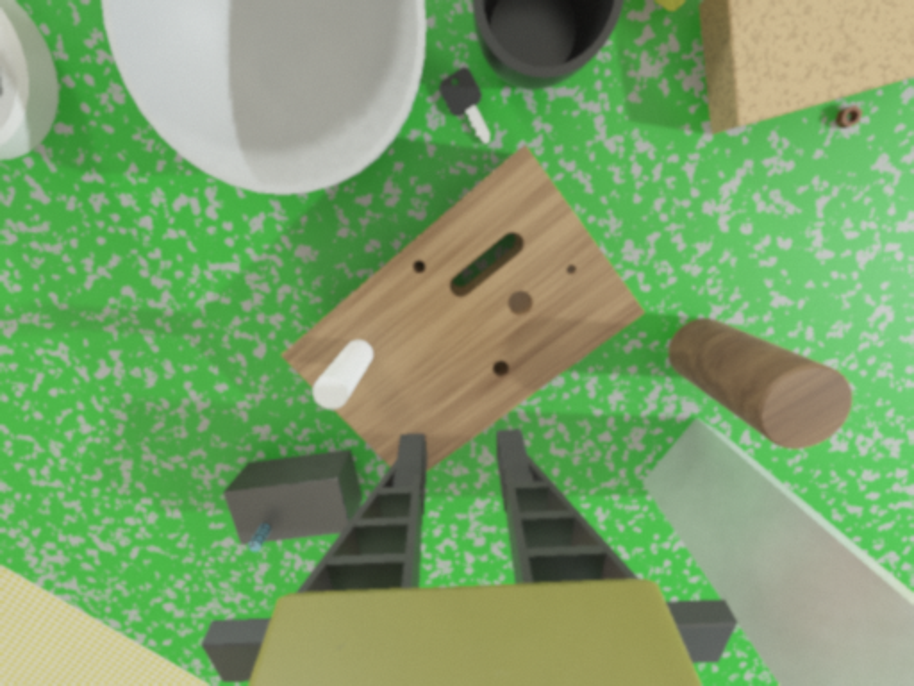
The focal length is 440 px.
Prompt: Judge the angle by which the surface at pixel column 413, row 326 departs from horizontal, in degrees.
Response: 0 deg

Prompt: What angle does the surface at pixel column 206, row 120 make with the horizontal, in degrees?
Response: 61 deg

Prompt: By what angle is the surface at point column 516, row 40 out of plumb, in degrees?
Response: 90 deg

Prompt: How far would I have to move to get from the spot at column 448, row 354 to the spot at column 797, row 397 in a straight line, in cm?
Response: 16 cm

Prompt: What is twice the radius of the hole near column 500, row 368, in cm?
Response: 1 cm

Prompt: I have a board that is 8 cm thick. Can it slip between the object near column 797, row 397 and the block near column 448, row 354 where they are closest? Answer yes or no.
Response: no

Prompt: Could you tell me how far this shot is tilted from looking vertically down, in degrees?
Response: 17 deg

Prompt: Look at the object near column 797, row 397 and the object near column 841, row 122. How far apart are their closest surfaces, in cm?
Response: 12 cm

